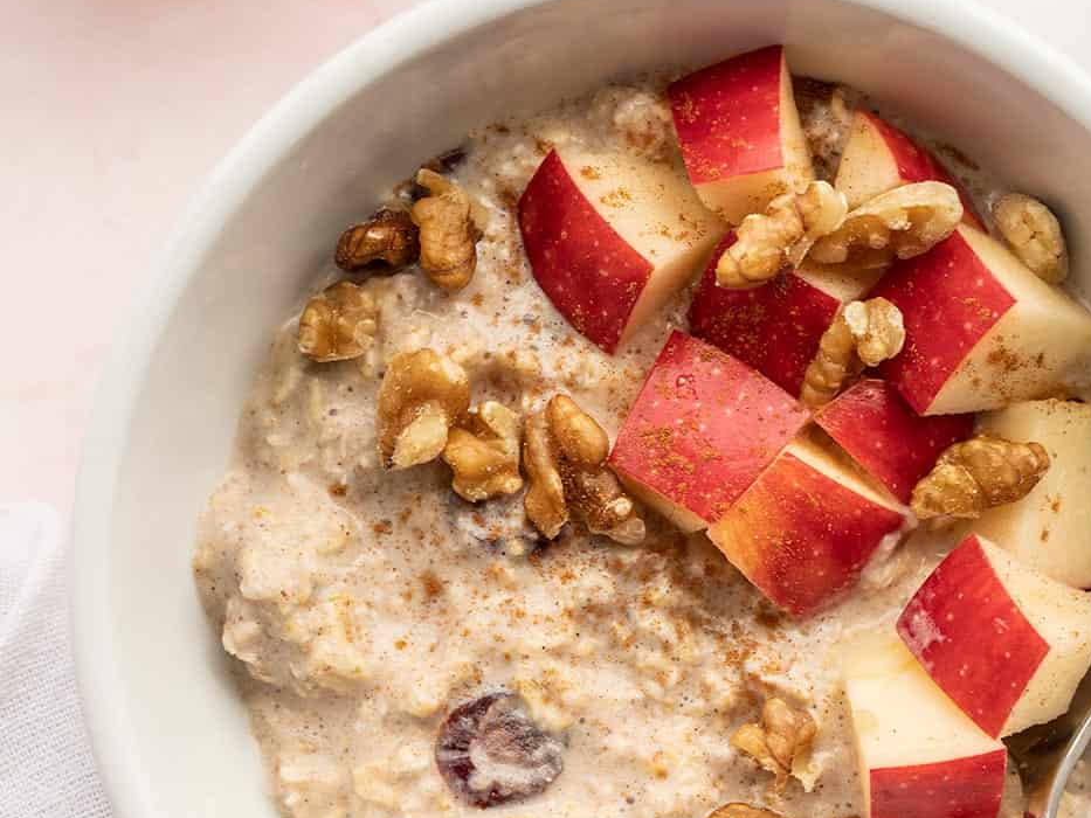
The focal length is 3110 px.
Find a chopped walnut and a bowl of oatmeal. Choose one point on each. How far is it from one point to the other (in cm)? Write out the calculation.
Chopped walnut: at (893, 224), depth ≈ 42.7 cm
Bowl of oatmeal: at (685, 570), depth ≈ 44.7 cm
Offset across the image ≈ 5.6 cm
Depth offset = 44.7 − 42.7 = 2.0 cm
Total distance = √(offset across the image² + depth offset²) = √(5.6² + 2.0²) = 5.9 cm
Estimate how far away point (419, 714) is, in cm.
43.4
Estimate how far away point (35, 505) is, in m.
0.483
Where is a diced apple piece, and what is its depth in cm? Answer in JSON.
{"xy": [982, 327], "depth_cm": 43.1}
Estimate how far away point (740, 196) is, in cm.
43.4
